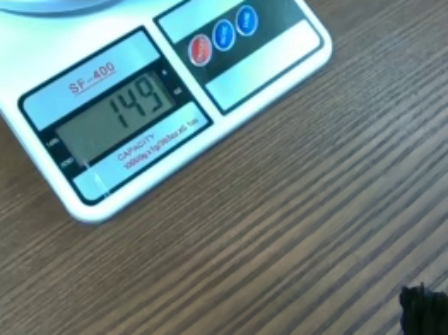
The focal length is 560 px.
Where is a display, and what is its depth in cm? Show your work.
Position in the image: (110, 120)
Opposite edges: (68, 148), (163, 86)
Span in pixels = sqrt((163 - 68)^2 + (148 - 86)^2) = 113 px
True span ≈ 5.0 cm
Depth = focal length * true span / span in pixels = 560 * 5.0 / 113 = 24.8 cm
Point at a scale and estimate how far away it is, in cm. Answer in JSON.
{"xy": [129, 60], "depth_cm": 24.8}
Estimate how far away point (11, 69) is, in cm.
23.9
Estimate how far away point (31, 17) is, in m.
0.25
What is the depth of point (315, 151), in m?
0.27
